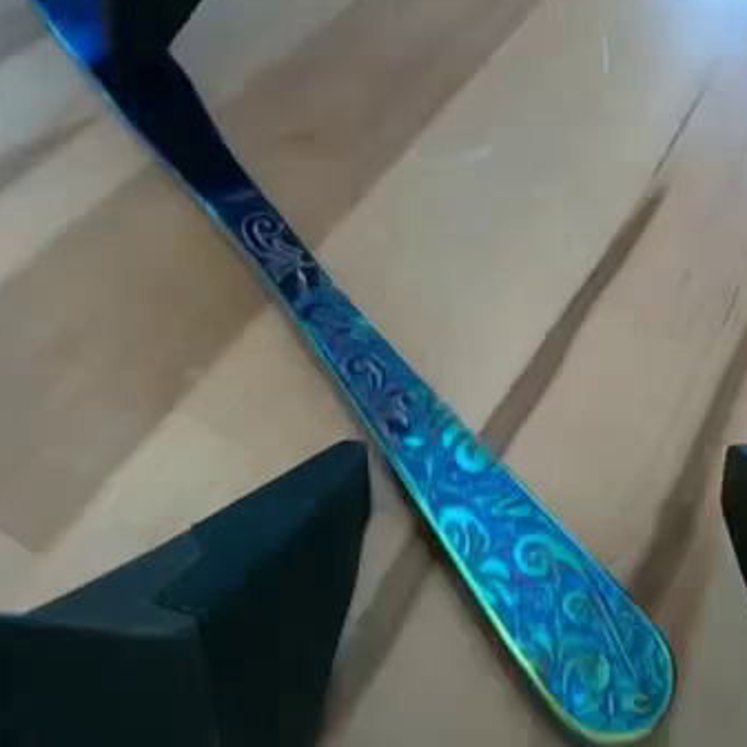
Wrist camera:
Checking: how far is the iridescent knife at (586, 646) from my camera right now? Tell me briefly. Approximately 10.5 centimetres.
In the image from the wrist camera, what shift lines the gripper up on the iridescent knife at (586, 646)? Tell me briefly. 0.8 centimetres to the right and 2.0 centimetres down.
